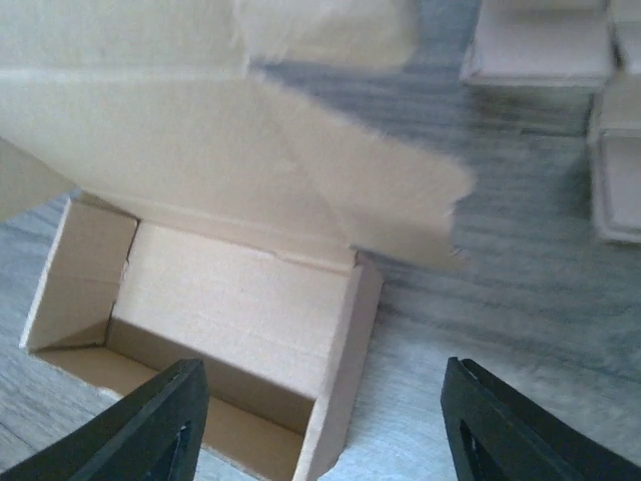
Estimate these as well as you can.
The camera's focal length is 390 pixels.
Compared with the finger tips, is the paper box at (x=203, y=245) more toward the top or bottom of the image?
top
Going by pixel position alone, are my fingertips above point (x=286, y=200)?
no
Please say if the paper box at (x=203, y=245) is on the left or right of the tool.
left
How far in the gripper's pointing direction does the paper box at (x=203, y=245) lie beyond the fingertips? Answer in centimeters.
15.2
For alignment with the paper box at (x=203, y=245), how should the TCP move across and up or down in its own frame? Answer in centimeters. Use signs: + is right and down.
[-7.7, 3.7]
